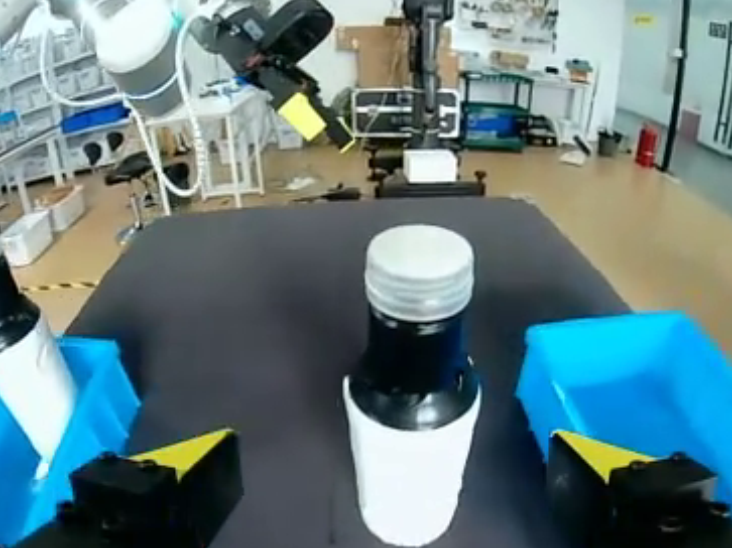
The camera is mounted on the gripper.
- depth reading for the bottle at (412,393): 0.17 metres
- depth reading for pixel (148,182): 2.65 metres
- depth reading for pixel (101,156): 2.38 metres
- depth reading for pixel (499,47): 3.93 metres
